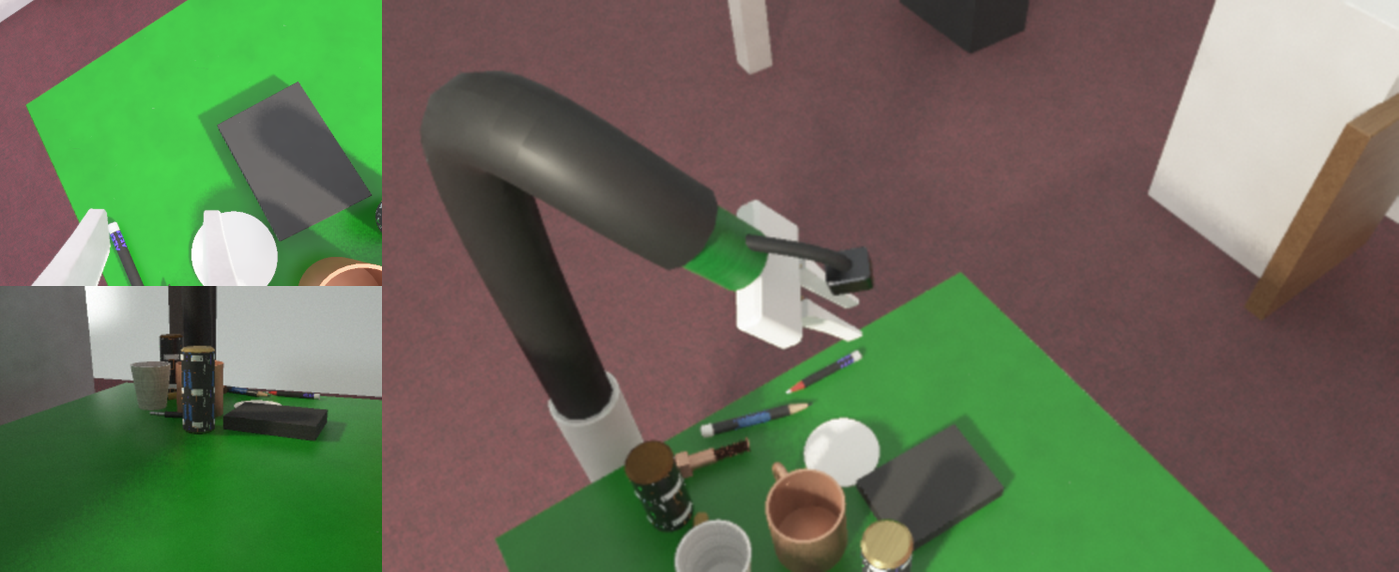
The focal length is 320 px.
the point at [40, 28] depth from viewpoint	173.4cm
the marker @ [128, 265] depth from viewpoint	36.3cm
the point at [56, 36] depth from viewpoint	170.0cm
